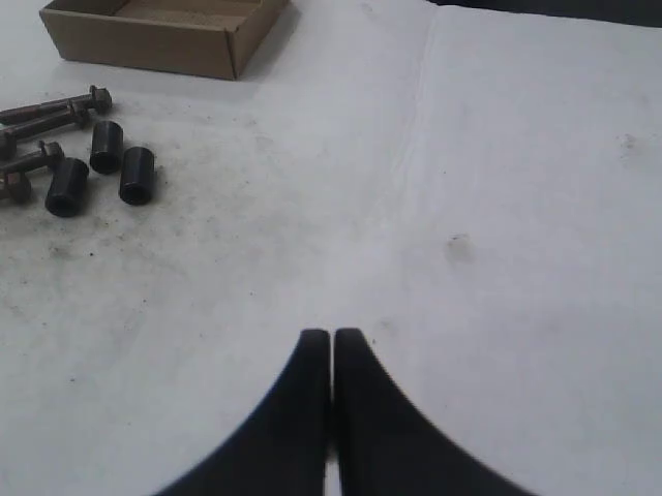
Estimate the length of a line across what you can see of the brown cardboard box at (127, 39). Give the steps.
Actual size ≈ 16.2 cm
Edges: (53, 39), (262, 39)
Size in pixels = 262 − 53 = 209 px
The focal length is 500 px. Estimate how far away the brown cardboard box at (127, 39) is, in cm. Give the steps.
Distance from the camera = focal length × actual size / size in pixels = 500 × 16.2 / 209 = 38.8 cm
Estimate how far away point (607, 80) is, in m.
0.388
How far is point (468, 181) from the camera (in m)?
0.313
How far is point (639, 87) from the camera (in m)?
0.381
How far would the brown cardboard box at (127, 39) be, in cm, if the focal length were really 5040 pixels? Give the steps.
Distance from the camera = focal length × actual size / size in pixels = 5040 × 16.2 / 209 = 390.7 cm
